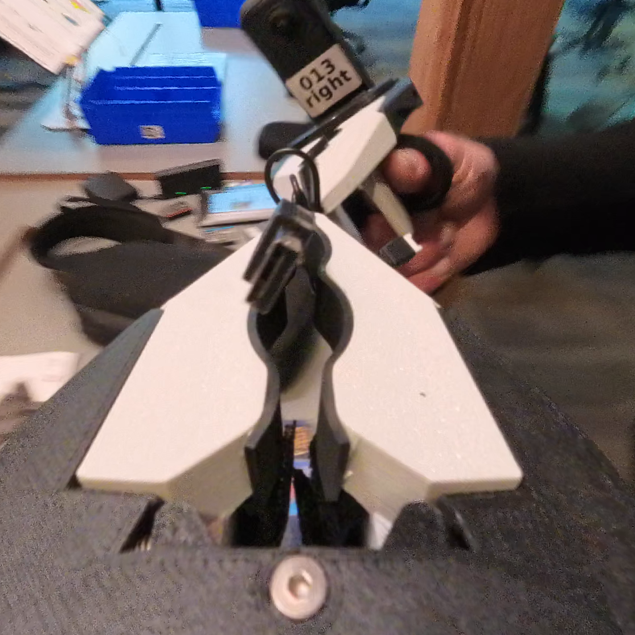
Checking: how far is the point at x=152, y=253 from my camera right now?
Around 66.2 centimetres
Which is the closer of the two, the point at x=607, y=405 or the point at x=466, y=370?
The point at x=466, y=370
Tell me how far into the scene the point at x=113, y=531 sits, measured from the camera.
Around 6.0 centimetres
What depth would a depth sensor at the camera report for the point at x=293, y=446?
Around 51.3 centimetres
